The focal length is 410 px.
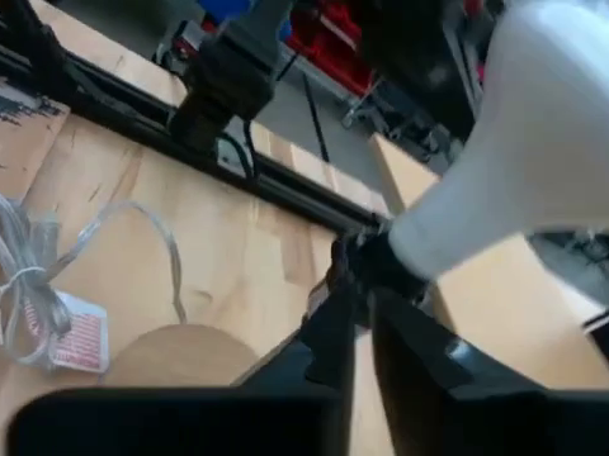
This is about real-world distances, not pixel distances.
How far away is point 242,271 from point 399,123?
347.9cm

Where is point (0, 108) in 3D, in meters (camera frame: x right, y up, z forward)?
(-0.258, 0.102, 0.361)

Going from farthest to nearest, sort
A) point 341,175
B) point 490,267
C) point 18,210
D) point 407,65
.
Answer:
point 490,267, point 341,175, point 18,210, point 407,65

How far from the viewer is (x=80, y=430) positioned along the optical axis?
36 millimetres

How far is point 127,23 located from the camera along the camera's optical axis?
7.108ft

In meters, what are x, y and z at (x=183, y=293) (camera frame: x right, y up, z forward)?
(-0.106, -0.058, 0.367)

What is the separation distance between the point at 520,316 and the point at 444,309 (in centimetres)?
31.7

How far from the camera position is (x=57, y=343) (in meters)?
0.28

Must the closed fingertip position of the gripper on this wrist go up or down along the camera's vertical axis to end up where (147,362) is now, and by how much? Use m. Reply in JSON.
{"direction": "down", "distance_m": 0.080}

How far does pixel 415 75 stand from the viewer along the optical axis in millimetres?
231

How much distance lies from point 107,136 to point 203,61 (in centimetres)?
12.7

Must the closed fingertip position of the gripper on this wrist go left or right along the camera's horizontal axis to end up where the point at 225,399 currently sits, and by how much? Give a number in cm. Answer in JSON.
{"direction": "left", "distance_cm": 2.2}

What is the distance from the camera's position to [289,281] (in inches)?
18.39

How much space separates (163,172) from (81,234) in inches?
5.11

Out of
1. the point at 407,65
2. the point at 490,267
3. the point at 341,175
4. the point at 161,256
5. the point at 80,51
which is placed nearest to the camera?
the point at 407,65

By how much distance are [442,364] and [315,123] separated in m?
3.14

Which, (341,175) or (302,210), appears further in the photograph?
(341,175)

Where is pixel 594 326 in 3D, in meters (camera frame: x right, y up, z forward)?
(0.863, -0.293, 1.175)

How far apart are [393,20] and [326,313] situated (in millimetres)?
206

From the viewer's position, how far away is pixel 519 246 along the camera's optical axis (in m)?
1.24

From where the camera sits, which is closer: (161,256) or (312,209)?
(161,256)

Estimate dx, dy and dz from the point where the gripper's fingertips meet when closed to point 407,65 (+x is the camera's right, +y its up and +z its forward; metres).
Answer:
(0.044, 0.112, 0.124)

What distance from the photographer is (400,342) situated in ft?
0.25

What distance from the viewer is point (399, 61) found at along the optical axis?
23.5 cm

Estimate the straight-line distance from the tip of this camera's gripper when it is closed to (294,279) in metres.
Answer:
0.37

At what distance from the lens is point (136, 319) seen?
0.32m

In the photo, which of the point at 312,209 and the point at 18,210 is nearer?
the point at 18,210
